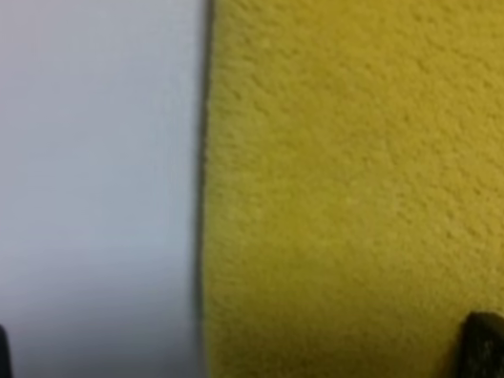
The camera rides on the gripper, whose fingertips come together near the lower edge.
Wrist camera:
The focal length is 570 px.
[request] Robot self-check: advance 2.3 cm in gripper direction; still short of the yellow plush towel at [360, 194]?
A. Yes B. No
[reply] B
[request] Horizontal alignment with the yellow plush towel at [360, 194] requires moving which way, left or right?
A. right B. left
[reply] A
